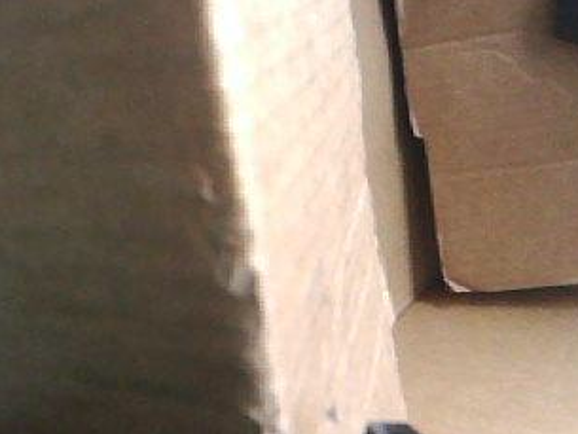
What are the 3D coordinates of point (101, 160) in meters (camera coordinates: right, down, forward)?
(-0.019, -0.006, 0.094)

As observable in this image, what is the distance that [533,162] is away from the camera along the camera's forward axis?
1.076 ft

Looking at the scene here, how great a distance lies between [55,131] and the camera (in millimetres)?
95

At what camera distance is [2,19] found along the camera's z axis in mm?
94

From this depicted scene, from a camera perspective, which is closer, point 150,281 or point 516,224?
point 150,281

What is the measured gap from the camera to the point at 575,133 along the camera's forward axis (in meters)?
0.320

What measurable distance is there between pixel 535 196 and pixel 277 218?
24.6cm

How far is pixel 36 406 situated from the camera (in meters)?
0.108

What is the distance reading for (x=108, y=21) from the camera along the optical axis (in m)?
0.089

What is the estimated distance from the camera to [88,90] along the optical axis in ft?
0.302

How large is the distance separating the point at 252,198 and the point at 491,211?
0.845 feet

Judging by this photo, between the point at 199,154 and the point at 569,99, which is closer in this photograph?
the point at 199,154

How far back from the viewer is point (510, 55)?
32.1 centimetres

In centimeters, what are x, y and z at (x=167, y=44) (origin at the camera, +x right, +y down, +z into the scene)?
(-1.1, -1.6, 8.7)

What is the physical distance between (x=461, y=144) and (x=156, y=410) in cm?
25.1

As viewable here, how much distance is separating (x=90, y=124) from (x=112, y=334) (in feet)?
0.076

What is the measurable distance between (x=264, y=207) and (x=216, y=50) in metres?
0.017

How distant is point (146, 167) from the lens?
92mm

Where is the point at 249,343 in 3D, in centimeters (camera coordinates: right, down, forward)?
(-0.4, 1.3, 9.3)

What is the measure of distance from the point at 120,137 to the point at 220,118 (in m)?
0.012

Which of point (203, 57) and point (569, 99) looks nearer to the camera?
point (203, 57)
